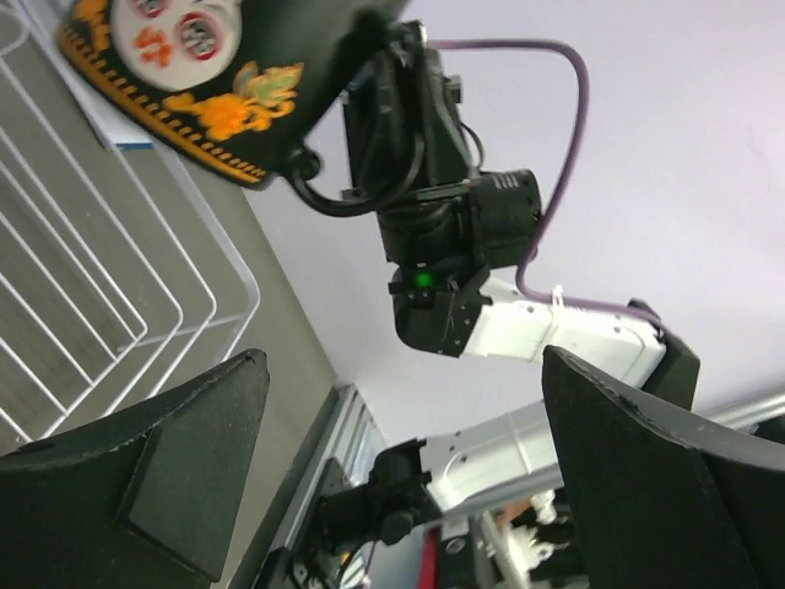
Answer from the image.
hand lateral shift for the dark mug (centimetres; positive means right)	-6.6
